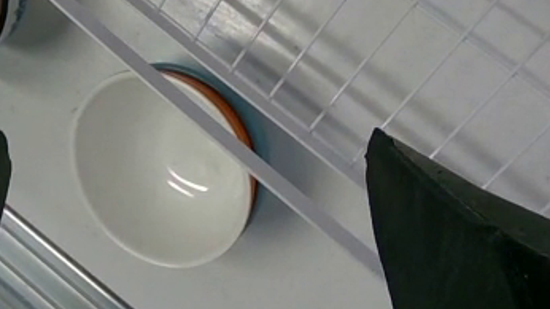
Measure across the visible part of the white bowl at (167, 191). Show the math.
Real size: about 11.5 cm
Opposite edges: (78, 116), (229, 246)
Apparent size = sqrt((229 - 78)^2 + (246 - 116)^2) = 199 px
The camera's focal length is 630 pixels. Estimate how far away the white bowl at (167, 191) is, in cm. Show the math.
Distance from the camera = focal length * real size / apparent size = 630 * 11.5 / 199 = 36.4 cm
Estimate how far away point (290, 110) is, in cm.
37.4
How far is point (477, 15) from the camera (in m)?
0.320
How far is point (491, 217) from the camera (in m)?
0.092
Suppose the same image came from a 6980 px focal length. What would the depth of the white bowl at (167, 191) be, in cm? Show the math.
Distance from the camera = focal length * real size / apparent size = 6980 * 11.5 / 199 = 403.4 cm
